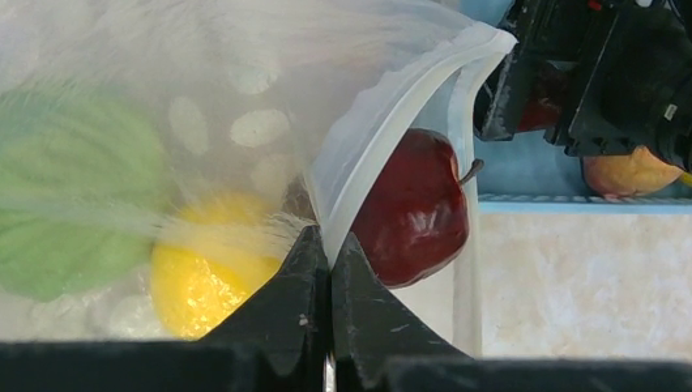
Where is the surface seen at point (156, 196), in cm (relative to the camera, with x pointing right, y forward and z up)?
(-8.4, 24.7, 0.0)

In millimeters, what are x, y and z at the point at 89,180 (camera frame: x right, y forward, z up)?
(-108, 234, 6)

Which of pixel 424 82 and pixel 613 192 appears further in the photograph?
pixel 613 192

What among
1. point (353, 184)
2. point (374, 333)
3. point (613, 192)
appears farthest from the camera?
point (613, 192)

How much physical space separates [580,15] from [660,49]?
1.59 inches

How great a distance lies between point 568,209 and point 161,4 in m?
0.255

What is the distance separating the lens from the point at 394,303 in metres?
0.097

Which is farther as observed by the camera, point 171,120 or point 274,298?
point 171,120

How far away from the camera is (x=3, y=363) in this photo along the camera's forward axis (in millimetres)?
33

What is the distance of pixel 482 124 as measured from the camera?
0.318 metres

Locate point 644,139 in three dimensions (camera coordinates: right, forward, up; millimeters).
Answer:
(144, 276, 28)

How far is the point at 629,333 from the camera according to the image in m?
0.447

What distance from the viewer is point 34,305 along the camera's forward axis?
0.953 feet

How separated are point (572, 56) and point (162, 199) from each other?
217mm

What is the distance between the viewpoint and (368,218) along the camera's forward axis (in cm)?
22.5

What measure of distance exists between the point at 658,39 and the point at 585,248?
19.9 centimetres

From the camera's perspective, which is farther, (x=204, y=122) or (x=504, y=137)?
(x=504, y=137)

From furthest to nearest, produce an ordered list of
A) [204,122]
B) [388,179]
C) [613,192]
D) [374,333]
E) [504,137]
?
1. [613,192]
2. [504,137]
3. [204,122]
4. [388,179]
5. [374,333]

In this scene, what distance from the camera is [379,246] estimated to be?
22.6 centimetres

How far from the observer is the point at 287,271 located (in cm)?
11.2

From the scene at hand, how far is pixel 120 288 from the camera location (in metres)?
0.309

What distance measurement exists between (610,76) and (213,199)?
20.7cm

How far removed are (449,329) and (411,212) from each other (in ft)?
0.611
